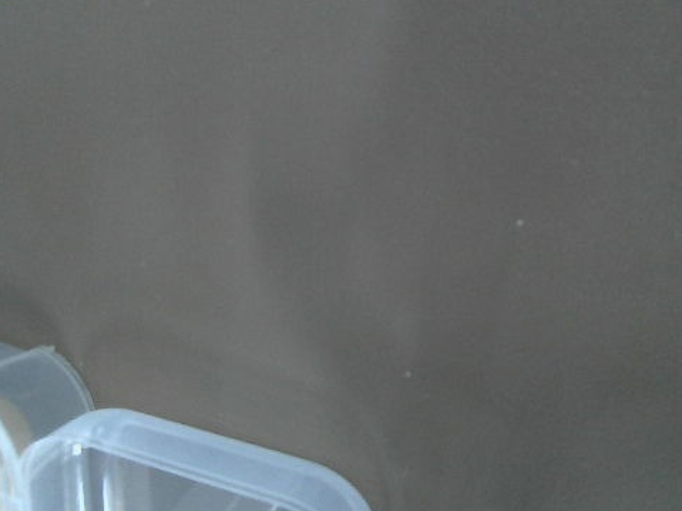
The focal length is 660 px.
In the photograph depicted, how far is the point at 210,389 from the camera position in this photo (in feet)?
0.63

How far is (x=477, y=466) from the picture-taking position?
6.27 inches

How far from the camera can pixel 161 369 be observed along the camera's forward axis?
0.20 meters

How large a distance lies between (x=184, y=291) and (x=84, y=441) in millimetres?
53

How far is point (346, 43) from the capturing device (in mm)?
146

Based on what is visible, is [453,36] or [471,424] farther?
[471,424]

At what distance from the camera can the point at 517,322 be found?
0.14 m

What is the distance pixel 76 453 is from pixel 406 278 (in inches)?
4.51

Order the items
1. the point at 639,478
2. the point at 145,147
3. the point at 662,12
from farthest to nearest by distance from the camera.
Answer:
the point at 145,147
the point at 639,478
the point at 662,12

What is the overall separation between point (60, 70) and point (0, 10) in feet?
0.08

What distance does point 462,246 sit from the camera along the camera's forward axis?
0.15 meters

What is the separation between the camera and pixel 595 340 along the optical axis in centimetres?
13.9

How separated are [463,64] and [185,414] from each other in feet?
0.42

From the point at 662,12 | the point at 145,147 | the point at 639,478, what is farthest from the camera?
the point at 145,147

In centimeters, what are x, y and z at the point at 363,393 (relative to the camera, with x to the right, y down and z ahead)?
(0.6, 3.6, 16.8)

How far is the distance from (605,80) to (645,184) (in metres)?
0.02

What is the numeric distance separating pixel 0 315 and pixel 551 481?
0.597ft

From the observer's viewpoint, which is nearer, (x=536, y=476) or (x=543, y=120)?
(x=543, y=120)

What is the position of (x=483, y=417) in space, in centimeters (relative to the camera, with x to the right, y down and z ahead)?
(3.4, 3.9, 15.5)

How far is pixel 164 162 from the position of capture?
0.18m

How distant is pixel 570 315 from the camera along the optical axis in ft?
0.46

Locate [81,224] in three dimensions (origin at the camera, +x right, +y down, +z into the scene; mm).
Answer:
(-76, -9, 196)

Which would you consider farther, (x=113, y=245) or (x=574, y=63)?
(x=113, y=245)
